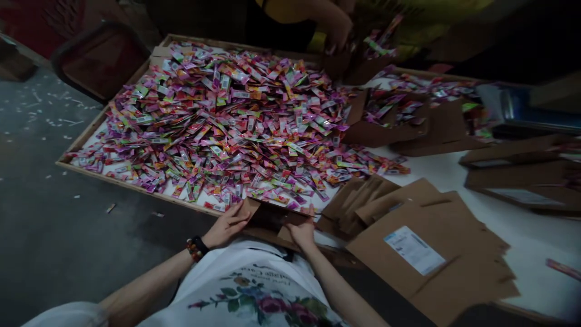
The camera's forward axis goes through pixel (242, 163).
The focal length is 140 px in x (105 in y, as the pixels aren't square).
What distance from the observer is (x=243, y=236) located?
1.278ft

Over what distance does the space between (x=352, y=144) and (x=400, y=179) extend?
11.55 inches

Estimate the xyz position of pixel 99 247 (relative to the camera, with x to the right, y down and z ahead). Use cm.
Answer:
(-128.9, 100.0, 127.7)

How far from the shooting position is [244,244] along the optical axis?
34.9 cm

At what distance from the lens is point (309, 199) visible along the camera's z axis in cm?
60.1

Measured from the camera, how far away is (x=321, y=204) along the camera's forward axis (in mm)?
595

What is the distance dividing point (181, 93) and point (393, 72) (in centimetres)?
105.4

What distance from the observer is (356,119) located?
0.508 m

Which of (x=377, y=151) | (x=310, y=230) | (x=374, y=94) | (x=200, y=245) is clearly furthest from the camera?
(x=377, y=151)

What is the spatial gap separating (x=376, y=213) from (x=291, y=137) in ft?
1.344

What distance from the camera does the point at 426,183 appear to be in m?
0.407

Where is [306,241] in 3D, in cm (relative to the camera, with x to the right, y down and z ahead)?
(16.0, 25.8, 35.2)

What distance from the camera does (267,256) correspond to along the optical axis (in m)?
0.283

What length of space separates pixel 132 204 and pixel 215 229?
1386 millimetres

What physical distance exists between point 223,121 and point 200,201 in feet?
1.509

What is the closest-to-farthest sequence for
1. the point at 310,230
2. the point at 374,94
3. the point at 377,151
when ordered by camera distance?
1. the point at 310,230
2. the point at 374,94
3. the point at 377,151

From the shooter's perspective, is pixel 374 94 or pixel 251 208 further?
pixel 374 94

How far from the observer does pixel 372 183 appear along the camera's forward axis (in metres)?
0.465

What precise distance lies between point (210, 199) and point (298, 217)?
368 mm

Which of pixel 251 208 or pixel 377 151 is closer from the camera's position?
pixel 251 208

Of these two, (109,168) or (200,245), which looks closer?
(200,245)

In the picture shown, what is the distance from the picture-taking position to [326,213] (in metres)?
0.532

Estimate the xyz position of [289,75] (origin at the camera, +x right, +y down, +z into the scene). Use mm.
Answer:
(174, -422, 515)
